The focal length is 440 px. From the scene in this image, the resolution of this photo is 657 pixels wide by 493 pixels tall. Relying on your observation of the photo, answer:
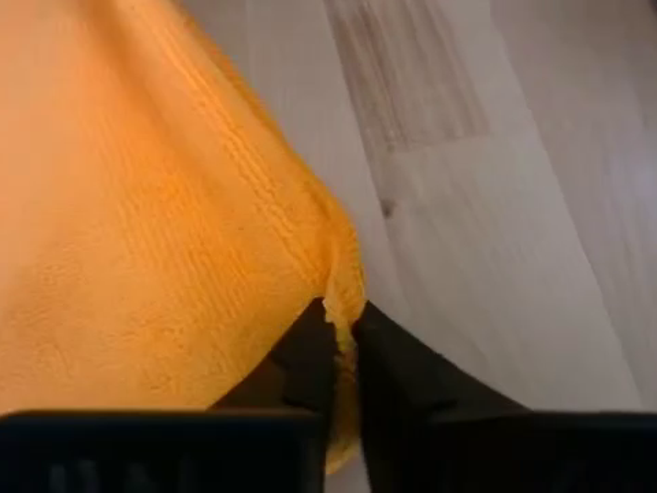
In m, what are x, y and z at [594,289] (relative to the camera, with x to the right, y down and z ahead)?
(0.053, 0.009, 0.092)

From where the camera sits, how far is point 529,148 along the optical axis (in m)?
0.097

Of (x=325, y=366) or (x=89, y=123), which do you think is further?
(x=89, y=123)

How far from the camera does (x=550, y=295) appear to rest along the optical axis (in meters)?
0.091

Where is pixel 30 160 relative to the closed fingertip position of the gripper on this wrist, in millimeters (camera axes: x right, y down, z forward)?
(-80, -43, 0)

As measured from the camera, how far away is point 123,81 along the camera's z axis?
0.111 m

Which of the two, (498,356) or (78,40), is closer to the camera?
(498,356)

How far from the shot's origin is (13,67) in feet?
0.368

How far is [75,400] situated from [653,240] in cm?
13.2

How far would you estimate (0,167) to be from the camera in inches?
4.33

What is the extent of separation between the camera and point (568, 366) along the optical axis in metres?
0.089

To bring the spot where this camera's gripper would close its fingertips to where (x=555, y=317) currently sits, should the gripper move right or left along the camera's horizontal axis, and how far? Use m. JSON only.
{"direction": "right", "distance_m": 0.043}

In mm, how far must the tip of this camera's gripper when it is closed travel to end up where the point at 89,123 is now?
82

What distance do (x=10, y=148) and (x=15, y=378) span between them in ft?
0.195

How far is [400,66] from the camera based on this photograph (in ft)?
0.331

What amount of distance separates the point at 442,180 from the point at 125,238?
76 millimetres

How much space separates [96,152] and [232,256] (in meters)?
0.045

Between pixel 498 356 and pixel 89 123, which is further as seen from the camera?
pixel 89 123

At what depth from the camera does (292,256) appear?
0.337 feet

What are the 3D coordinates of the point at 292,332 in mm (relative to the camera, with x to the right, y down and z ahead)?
(-7, 17, 86)

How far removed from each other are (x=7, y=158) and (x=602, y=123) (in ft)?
0.470

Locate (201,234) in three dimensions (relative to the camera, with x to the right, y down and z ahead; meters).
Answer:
(-0.031, -0.003, 0.106)

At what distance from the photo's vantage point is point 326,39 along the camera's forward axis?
0.336 ft
